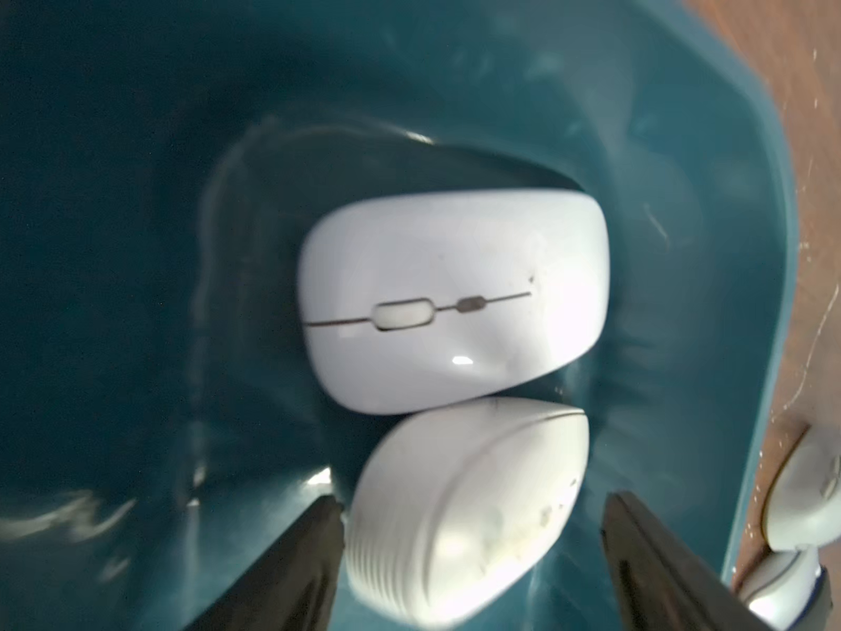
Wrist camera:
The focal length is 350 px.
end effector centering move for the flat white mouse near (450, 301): 4 millimeters left; 49 millimeters up
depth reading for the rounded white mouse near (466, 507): 89 millimeters
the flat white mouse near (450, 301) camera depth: 91 millimeters
